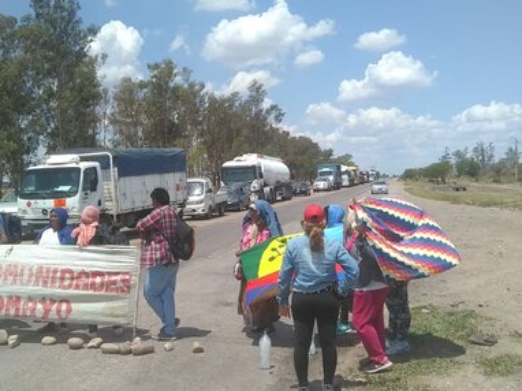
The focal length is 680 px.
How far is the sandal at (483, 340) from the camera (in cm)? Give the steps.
Opposite edges: (468, 338), (497, 341)
Actual size ≈ 33.7 cm
Apparent size = sqrt((497 - 468)^2 + (341 - 338)^2) = 29 px
Depth = focal length * actual size / apparent size = 680 * 33.7 / 29 = 790.2 cm
